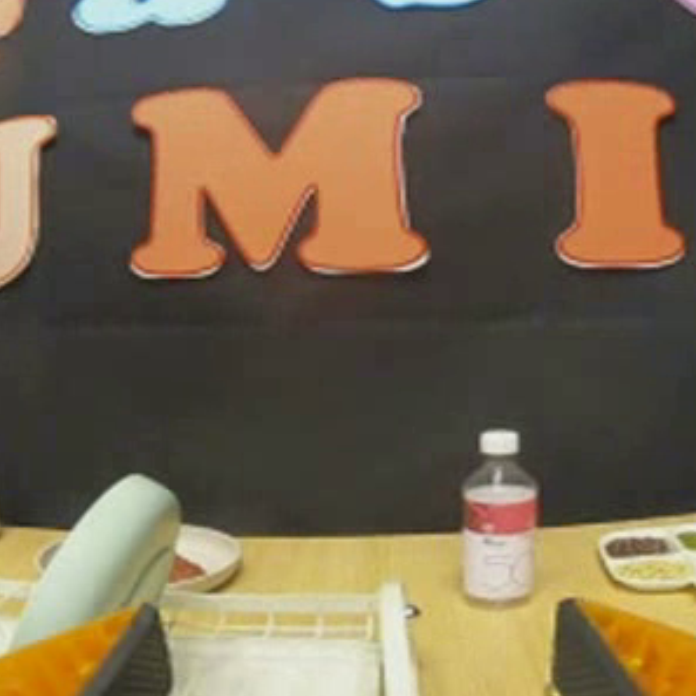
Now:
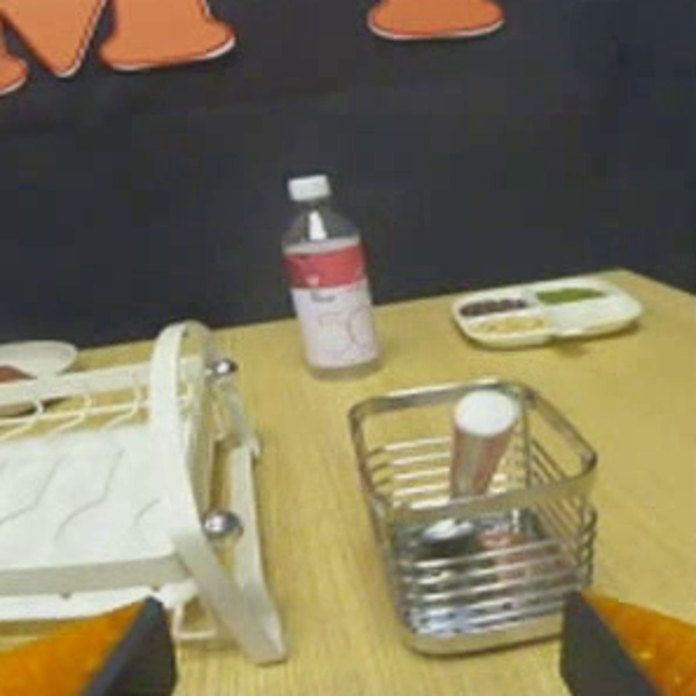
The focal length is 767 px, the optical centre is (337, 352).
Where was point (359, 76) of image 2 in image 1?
[542, 303]
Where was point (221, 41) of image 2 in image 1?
[416, 254]
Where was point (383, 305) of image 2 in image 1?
[538, 539]
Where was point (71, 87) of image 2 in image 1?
[265, 282]
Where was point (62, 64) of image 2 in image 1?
[259, 256]
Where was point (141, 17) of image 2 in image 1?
[342, 219]
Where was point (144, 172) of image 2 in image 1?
[325, 372]
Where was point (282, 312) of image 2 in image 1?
[440, 535]
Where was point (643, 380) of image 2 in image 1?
out of view
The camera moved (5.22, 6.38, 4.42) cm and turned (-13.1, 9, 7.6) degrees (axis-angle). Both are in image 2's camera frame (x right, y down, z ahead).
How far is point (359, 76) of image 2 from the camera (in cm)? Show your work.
In image 1: (542, 303)
Lens distortion: too large to triangulate
Estimated depth ≈ 77.3 cm
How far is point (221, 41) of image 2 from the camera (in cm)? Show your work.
In image 1: (416, 254)
Lens distortion: too large to triangulate
Estimated depth ≈ 75.1 cm
